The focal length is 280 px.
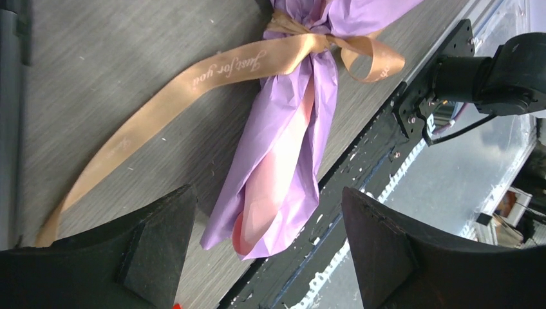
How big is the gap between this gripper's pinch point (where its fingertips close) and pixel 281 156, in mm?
60

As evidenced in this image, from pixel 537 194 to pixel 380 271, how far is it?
14.224 feet

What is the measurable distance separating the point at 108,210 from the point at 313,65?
20.1 cm

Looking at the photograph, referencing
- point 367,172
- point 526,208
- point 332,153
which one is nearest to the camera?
point 332,153

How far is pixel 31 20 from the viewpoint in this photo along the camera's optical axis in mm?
169

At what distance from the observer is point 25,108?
0.584 ft

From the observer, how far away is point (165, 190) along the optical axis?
0.795 ft

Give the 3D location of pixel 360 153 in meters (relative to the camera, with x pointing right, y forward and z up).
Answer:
(0.119, 0.378, 0.002)

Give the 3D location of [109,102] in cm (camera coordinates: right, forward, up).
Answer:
(-12.0, 20.2, 3.8)

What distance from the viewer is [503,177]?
0.721m

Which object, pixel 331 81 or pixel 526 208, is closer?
pixel 331 81

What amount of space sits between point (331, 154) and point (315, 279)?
0.600ft

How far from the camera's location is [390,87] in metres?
0.376

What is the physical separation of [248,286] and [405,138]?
1.008 feet

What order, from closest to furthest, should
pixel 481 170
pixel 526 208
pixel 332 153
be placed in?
pixel 332 153, pixel 481 170, pixel 526 208

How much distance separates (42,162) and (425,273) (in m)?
0.232

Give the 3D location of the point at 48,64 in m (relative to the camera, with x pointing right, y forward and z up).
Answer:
(-0.145, 0.178, 0.059)

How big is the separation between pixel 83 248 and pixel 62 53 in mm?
175

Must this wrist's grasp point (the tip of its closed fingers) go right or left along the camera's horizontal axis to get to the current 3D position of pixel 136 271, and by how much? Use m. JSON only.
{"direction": "left", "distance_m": 0.038}

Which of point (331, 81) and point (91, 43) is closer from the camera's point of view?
point (91, 43)

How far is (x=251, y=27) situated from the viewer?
24.6 centimetres

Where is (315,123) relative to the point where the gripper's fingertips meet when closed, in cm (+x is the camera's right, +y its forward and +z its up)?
(3.9, 8.5, 4.5)

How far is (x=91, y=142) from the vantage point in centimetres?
20.3

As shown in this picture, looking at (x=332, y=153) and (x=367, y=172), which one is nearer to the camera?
(x=332, y=153)

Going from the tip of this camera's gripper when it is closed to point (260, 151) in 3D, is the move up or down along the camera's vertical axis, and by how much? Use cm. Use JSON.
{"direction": "up", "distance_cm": 2.1}

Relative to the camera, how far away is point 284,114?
0.682ft

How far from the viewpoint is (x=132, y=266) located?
81 mm
